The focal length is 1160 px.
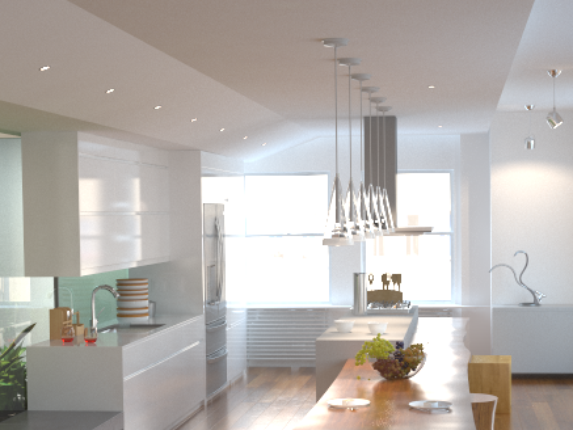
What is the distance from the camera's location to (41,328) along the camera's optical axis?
27.2 ft

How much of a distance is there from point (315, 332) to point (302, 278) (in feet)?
2.09

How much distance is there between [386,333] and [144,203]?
2460mm

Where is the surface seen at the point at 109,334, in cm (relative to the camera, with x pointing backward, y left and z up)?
(-864, 131, -89)

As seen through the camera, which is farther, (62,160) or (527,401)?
(527,401)

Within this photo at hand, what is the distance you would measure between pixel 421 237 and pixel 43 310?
5457 mm

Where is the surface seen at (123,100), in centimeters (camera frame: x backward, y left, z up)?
(-688, 95, 67)

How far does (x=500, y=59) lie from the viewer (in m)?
6.40

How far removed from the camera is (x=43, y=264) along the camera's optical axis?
26.1 feet

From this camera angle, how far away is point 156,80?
21.8 ft

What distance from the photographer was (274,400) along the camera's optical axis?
1051 centimetres

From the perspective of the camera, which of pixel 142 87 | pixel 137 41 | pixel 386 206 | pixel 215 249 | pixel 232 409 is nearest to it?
pixel 137 41

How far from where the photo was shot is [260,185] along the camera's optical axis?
513 inches

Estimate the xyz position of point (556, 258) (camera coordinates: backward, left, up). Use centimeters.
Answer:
(-1189, -278, -45)

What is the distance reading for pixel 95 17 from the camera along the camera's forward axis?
4.94m

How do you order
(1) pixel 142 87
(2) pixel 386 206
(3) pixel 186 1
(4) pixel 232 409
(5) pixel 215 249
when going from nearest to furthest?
1. (3) pixel 186 1
2. (1) pixel 142 87
3. (2) pixel 386 206
4. (4) pixel 232 409
5. (5) pixel 215 249

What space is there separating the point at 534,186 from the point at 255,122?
141 inches

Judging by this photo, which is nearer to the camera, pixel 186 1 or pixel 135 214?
pixel 186 1

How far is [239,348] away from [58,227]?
4.37 m

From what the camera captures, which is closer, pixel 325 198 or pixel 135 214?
pixel 135 214

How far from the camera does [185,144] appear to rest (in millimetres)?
9612

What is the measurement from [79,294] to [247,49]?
3.79 m

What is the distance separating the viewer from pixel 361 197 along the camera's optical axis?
7.04 m
